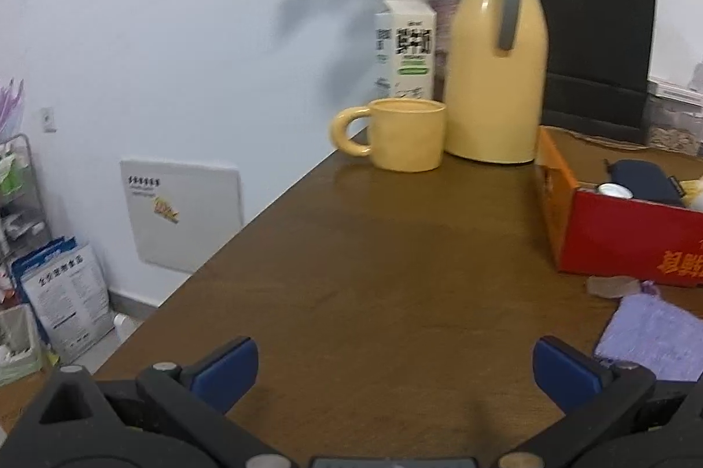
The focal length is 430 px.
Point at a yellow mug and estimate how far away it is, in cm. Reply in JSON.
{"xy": [406, 130], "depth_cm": 49.7}
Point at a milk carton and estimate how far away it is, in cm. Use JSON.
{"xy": [406, 18], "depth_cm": 58.6}
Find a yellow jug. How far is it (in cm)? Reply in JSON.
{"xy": [496, 65], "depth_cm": 50.9}
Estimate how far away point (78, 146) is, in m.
1.062
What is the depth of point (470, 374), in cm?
22.8
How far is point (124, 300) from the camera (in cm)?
127.5
